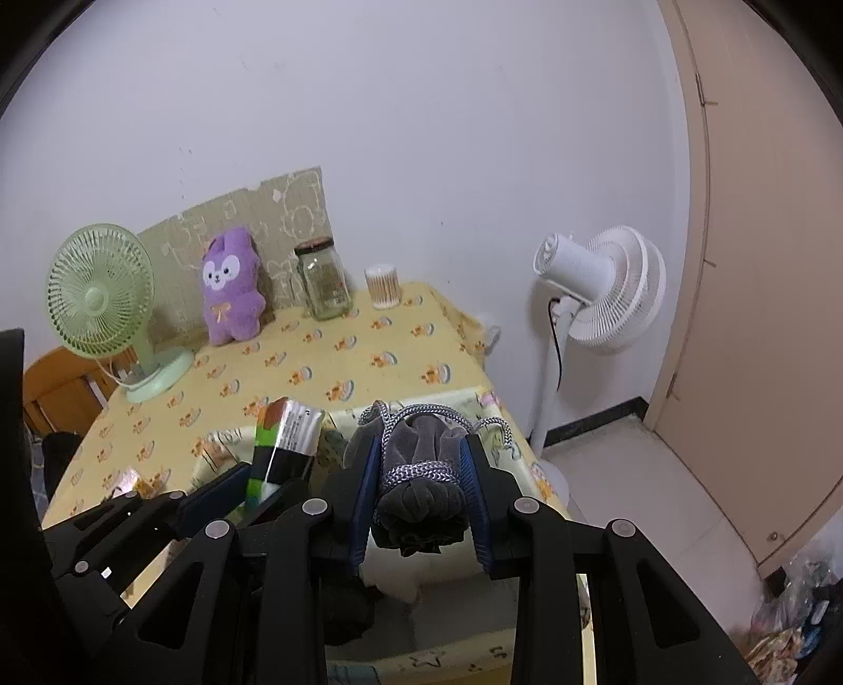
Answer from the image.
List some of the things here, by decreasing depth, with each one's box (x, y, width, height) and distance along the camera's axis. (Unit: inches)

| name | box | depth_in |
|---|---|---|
| cotton swab container | [365, 264, 36, 46] | 21.7 |
| white standing fan | [530, 226, 135, 231] | 21.3 |
| purple plush toy | [201, 227, 65, 119] | 20.3 |
| glass jar | [294, 237, 57, 84] | 20.3 |

